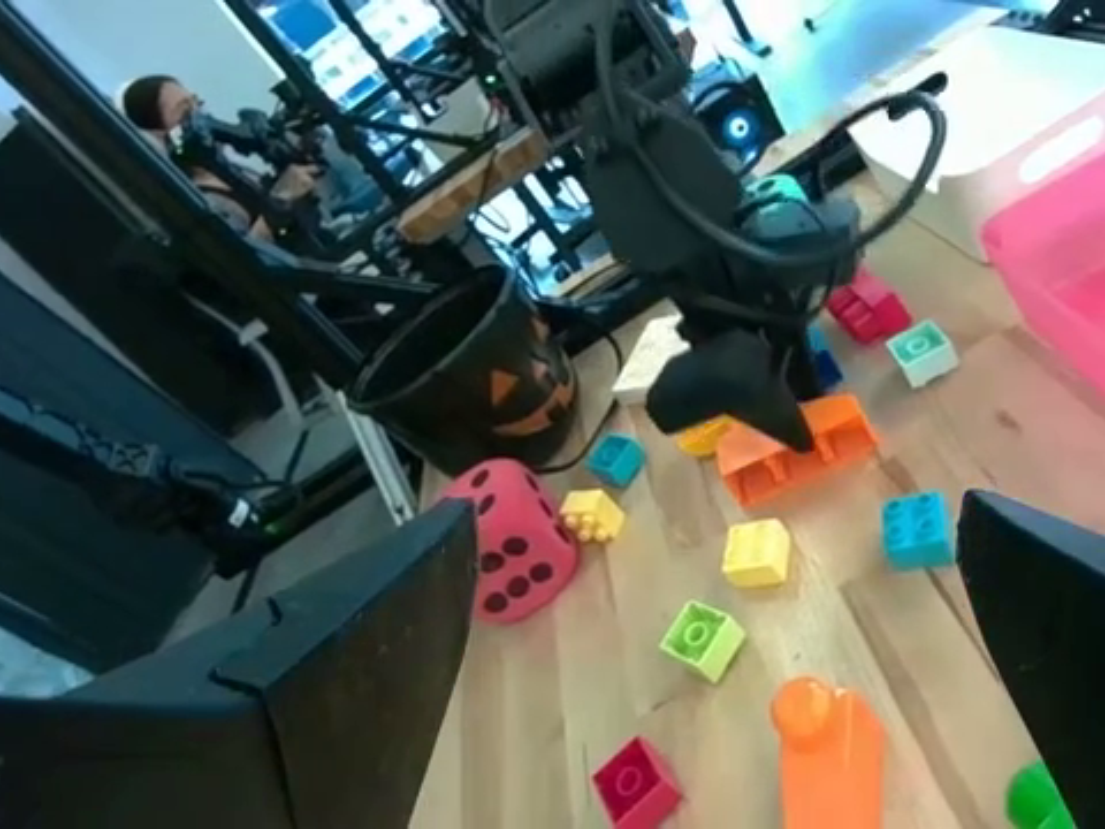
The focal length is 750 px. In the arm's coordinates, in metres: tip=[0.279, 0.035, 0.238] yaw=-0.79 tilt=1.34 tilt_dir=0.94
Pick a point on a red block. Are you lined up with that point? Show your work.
Red block: pixel (526, 544)
Going straight down, the gripper lands: below the picture
Offset right in the picture: about -0.242 m
Offset up in the picture: about 0.265 m
Picture right, in the arm's axes = (cos(yaw), sin(yaw)) = (cos(-0.79), sin(-0.79)) = (0.704, -0.710)
Picture up, in the arm's axes = (-sin(yaw), cos(yaw)) = (0.710, 0.704)
Move = offset right * picture right + offset up * picture up = -0.242 * (0.704, -0.710) + 0.265 * (0.710, 0.704) = (0.018, 0.358) m
New position = tip + move = (0.279, 0.035) + (0.018, 0.358) = (0.297, 0.393) m
Distance to move = sqrt(0.018^2 + 0.358^2) = 0.358 m
Lined up (within 0.02 m)? 0.358 >= 0.02, so no
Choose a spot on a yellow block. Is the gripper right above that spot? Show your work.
Yellow block: pixel (756, 551)
Going straight down, the gripper lands: below the picture
Offset right in the picture: about -0.097 m
Offset up in the picture: about 0.216 m
Picture right, in the arm's axes = (cos(yaw), sin(yaw)) = (cos(-0.79), sin(-0.79)) = (0.704, -0.710)
Picture up, in the arm's axes = (-sin(yaw), cos(yaw)) = (0.710, 0.704)
Move = offset right * picture right + offset up * picture up = -0.097 * (0.704, -0.710) + 0.216 * (0.710, 0.704) = (0.085, 0.221) m
New position = tip + move = (0.279, 0.035) + (0.085, 0.221) = (0.364, 0.256) m
Distance to move = sqrt(0.085^2 + 0.221^2) = 0.237 m
Lined up (within 0.02 m)? 0.237 >= 0.02, so no
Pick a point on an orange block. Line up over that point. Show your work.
Orange block: pixel (763, 470)
Going straight down, the gripper lands: below the picture
Offset right in the picture: about -0.088 m
Offset up in the picture: about 0.281 m
Picture right, in the arm's axes = (cos(yaw), sin(yaw)) = (cos(-0.79), sin(-0.79)) = (0.704, -0.710)
Picture up, in the arm's axes = (-sin(yaw), cos(yaw)) = (0.710, 0.704)
Move = offset right * picture right + offset up * picture up = -0.088 * (0.704, -0.710) + 0.281 * (0.710, 0.704) = (0.138, 0.260) m
New position = tip + move = (0.279, 0.035) + (0.138, 0.260) = (0.417, 0.295) m
Distance to move = sqrt(0.138^2 + 0.260^2) = 0.294 m
Lined up before moving (within 0.02 m)? 0.294 >= 0.02, so no
